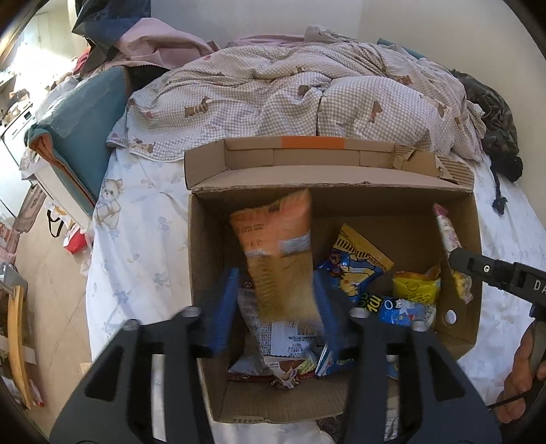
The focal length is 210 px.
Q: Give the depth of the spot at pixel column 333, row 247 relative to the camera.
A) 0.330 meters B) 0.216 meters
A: B
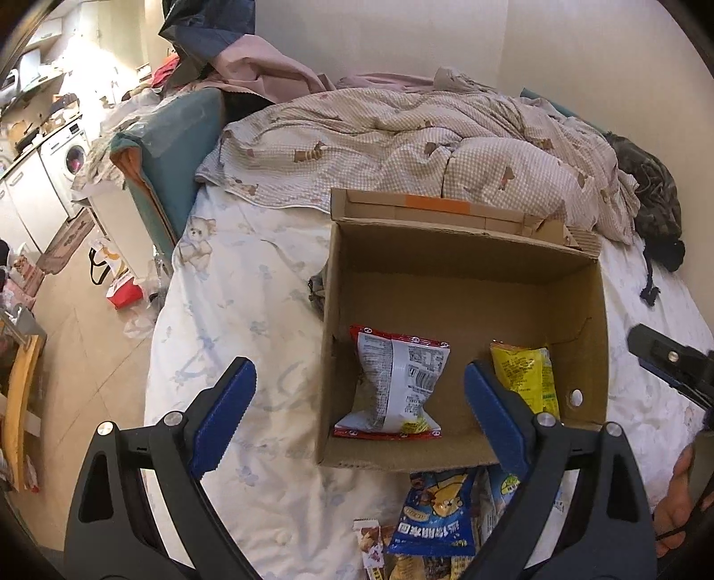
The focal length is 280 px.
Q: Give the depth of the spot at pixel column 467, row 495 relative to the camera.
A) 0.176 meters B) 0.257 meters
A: A
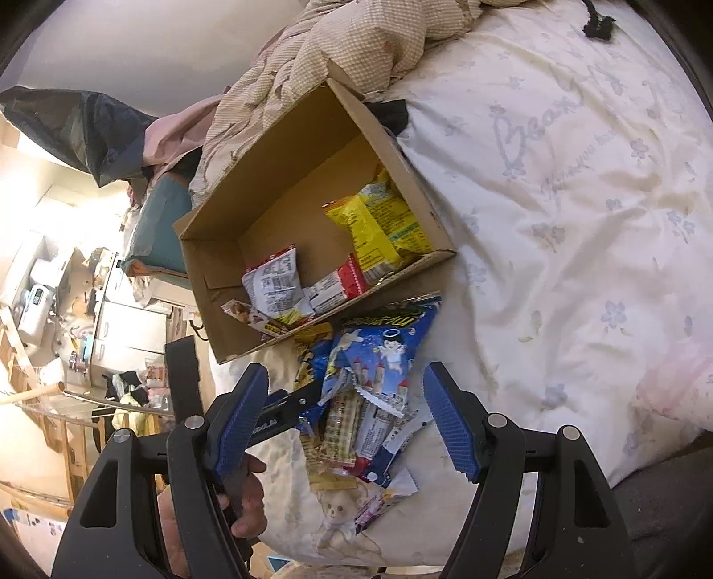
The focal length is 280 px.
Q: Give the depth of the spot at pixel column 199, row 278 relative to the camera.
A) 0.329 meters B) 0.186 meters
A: A
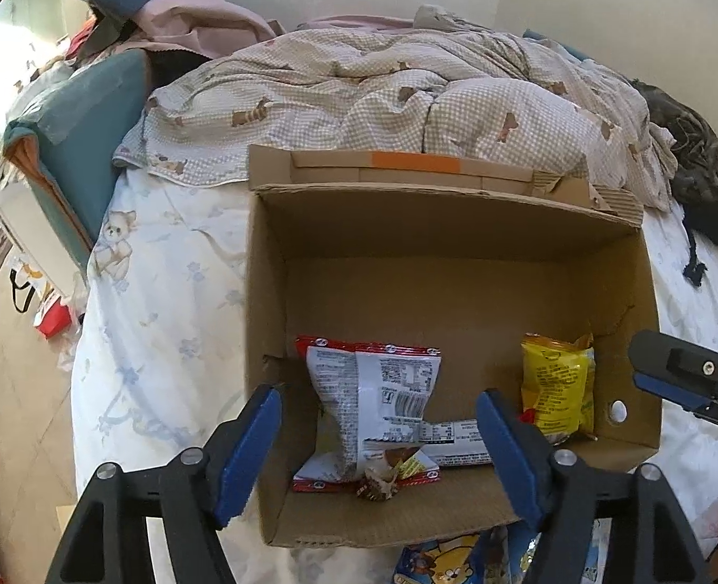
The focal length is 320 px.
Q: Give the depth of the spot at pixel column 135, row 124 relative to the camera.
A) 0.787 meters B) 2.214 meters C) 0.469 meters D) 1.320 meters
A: C
